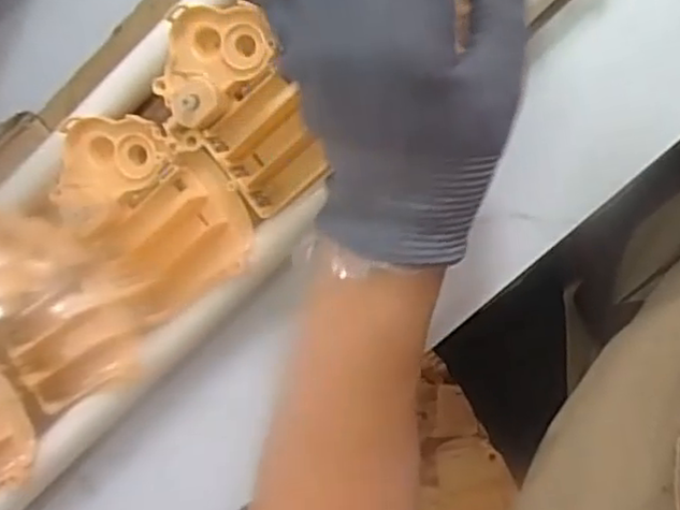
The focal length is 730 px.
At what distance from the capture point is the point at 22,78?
16.31 inches

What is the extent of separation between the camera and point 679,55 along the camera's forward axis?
323mm

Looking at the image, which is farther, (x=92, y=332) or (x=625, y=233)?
(x=625, y=233)

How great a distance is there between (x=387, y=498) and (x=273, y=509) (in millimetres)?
46

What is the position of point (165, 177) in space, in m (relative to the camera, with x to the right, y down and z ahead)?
(-0.079, -0.037, 0.351)

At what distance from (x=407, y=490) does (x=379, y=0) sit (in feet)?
0.664

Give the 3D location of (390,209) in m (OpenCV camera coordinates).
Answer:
(0.018, -0.016, 0.257)

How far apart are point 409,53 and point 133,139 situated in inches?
7.00

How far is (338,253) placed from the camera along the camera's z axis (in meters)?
0.279

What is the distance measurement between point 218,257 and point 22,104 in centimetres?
15.1

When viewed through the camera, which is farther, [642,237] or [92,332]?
[642,237]

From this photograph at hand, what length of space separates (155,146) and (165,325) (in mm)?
85

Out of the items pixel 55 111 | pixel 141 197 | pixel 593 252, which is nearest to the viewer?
pixel 141 197

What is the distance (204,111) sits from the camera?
338 millimetres

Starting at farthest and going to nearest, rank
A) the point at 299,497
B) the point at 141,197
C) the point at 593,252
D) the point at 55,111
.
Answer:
the point at 593,252 > the point at 55,111 > the point at 141,197 > the point at 299,497

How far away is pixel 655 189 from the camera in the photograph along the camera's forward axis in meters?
0.433

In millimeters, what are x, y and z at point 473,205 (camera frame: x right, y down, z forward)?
(49, -18, 264)

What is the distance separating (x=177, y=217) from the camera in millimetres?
358

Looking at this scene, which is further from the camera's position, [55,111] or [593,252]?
[593,252]

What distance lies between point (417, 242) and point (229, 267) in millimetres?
121

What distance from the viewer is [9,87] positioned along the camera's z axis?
41.4 cm

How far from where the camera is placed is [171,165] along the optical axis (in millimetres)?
350

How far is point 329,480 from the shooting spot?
31.0 centimetres
